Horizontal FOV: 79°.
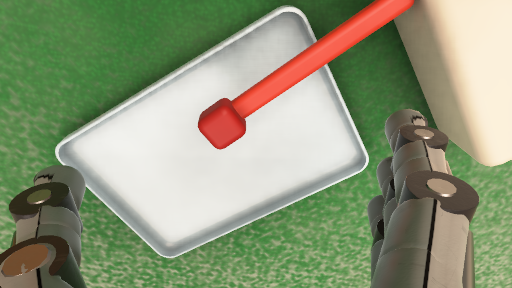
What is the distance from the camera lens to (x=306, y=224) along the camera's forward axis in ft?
0.766

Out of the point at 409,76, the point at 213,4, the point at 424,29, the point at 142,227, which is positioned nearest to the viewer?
the point at 424,29

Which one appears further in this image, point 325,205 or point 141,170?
point 325,205

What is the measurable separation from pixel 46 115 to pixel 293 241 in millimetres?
187

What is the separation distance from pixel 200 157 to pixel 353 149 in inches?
3.85

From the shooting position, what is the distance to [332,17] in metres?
0.163

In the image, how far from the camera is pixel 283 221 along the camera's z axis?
0.757 ft

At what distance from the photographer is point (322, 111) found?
0.608ft

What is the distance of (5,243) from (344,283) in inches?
10.53

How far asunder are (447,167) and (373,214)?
4.3cm

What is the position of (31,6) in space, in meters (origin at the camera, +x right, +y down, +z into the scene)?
(-0.110, -0.068, 0.153)

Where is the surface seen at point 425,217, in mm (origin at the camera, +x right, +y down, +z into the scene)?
(33, 14, 61)

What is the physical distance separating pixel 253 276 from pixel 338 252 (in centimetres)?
7.3

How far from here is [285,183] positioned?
21.0 cm

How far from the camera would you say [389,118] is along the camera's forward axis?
112 mm

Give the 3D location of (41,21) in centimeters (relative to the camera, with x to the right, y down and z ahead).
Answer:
(-10.8, -6.2, 15.7)

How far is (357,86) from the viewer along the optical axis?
18.2 cm

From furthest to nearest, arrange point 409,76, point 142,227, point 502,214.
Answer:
point 502,214, point 142,227, point 409,76

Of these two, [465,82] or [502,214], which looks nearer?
[465,82]

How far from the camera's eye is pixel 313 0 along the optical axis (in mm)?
158

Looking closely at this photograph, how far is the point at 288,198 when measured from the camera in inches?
8.25

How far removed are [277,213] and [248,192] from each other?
3.1 centimetres
